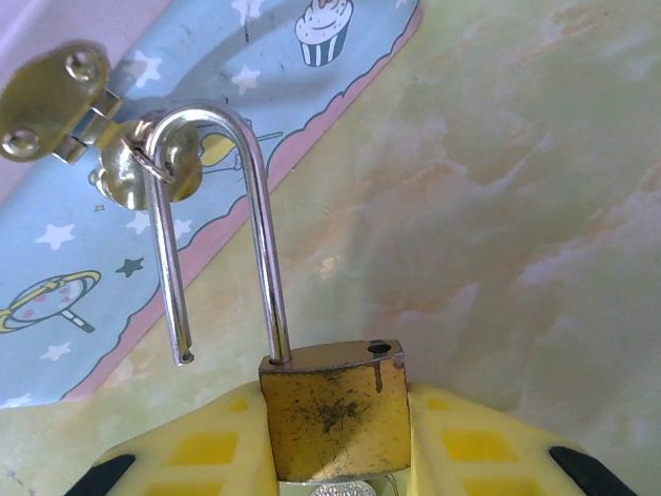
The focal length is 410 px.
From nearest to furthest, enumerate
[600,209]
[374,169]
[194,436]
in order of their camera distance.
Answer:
[194,436] → [600,209] → [374,169]

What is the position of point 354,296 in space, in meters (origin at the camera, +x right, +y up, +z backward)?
(0.006, -0.013, -0.107)

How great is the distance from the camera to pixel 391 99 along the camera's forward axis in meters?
0.12

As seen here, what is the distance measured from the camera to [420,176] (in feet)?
0.36

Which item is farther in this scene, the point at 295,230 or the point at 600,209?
the point at 295,230

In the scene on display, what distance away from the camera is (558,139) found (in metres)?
0.10

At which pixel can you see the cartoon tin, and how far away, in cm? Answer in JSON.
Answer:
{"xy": [57, 257], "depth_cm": 9.0}

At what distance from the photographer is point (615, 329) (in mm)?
86

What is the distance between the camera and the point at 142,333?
0.13 meters

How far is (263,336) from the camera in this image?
0.373 ft

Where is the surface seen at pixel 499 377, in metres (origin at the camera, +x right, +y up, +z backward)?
(0.038, -0.029, -0.091)

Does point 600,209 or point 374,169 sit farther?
point 374,169

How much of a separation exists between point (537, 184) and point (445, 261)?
1.14 inches

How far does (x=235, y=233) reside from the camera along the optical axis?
0.12 metres

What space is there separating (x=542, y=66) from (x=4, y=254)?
5.22 inches

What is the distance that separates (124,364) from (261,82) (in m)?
0.10

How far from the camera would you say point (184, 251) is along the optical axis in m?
0.12

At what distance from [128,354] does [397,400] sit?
90mm
